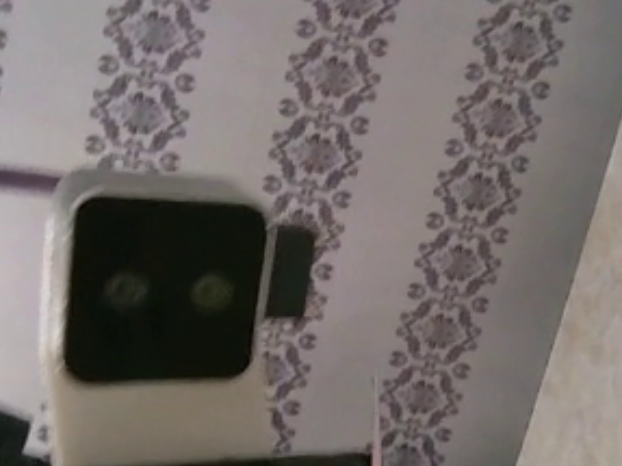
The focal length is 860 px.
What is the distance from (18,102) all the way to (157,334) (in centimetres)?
50.4

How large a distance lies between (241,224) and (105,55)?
0.49 meters

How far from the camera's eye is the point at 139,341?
184 mm

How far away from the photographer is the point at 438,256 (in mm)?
685

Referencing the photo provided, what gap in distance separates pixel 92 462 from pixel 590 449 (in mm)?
426

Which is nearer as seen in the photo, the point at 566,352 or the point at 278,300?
the point at 278,300

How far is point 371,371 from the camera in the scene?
700 mm

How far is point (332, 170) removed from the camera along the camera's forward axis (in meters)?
0.67

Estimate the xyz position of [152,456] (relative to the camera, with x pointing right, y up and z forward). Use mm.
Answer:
(-35, -50, 189)

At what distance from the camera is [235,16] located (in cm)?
64.1

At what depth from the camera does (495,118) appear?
0.67 meters

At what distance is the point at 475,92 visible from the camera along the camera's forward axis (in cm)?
66.2

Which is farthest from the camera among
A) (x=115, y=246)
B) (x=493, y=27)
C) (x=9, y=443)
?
(x=493, y=27)

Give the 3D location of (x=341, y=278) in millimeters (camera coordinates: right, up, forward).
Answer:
(25, -37, 683)

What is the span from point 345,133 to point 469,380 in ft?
0.76

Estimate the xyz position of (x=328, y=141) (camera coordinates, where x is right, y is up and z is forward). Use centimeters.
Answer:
(1.4, 6.9, 66.3)

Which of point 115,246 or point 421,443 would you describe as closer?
point 115,246

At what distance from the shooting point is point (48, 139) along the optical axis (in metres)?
0.65

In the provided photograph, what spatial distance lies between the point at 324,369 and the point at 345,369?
0.059 feet

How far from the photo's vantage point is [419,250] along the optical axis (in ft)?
2.24

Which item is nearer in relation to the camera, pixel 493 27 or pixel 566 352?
pixel 566 352

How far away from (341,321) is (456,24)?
248mm

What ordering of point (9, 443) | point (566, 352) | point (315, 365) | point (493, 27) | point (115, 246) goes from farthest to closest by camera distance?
1. point (315, 365)
2. point (493, 27)
3. point (566, 352)
4. point (9, 443)
5. point (115, 246)
